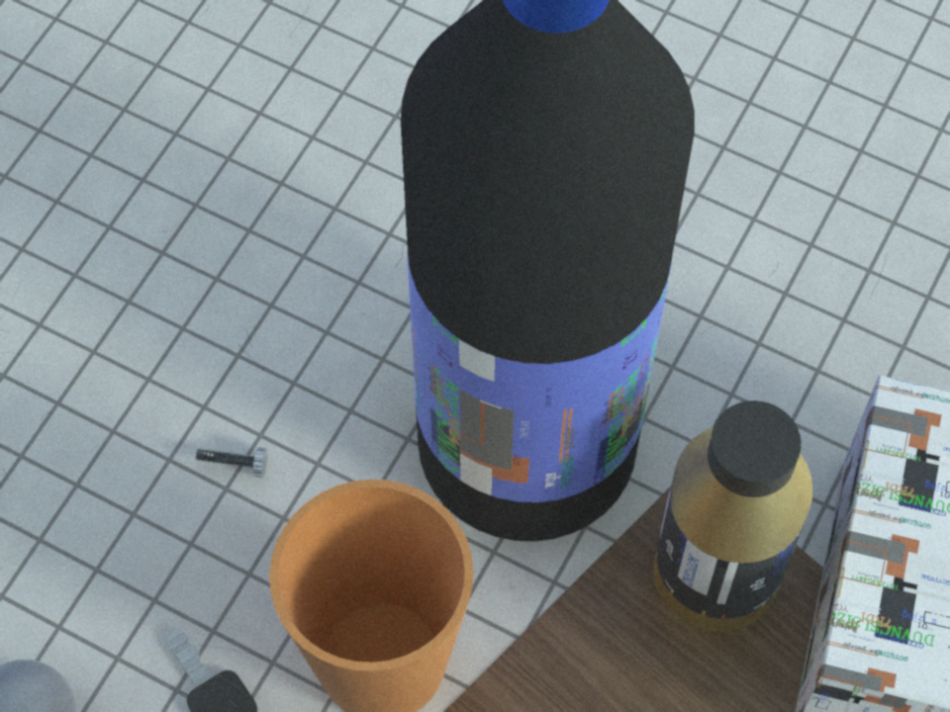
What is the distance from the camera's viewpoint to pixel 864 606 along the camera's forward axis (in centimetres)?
70.3

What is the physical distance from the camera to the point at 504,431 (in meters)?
0.708

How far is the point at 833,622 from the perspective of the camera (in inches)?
27.60

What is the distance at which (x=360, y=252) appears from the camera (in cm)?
85.5

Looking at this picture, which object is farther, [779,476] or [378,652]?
[378,652]

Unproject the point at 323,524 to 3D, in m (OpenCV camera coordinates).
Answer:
(-0.053, 0.059, 0.715)

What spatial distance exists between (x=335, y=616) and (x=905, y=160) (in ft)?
1.041

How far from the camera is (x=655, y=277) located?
643mm

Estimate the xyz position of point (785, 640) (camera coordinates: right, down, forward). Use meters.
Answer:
(0.118, 0.108, 0.778)

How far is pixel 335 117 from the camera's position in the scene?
0.885 metres

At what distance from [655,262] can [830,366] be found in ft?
0.723

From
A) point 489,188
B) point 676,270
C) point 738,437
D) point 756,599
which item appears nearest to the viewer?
point 489,188

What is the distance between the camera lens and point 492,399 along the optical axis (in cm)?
68.8

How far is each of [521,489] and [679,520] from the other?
6.5 centimetres

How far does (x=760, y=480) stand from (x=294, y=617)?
16.9cm

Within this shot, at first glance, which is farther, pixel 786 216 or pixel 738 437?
pixel 786 216

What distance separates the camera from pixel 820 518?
80.1 cm
